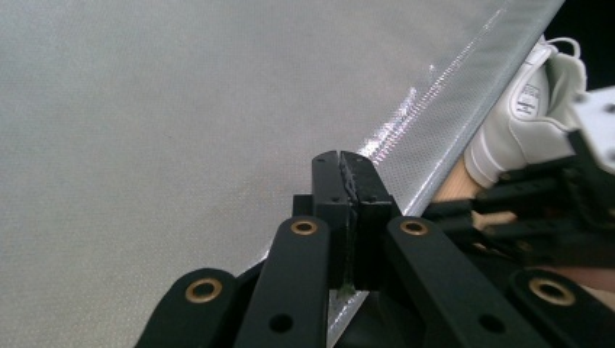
the spot at (444, 115) depth (from camera)	5 inches.
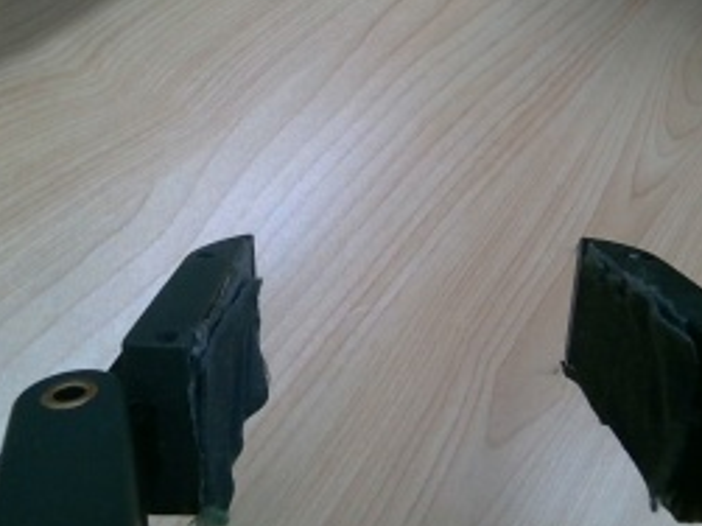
the spot at (376, 253) depth (from camera)	8 inches.
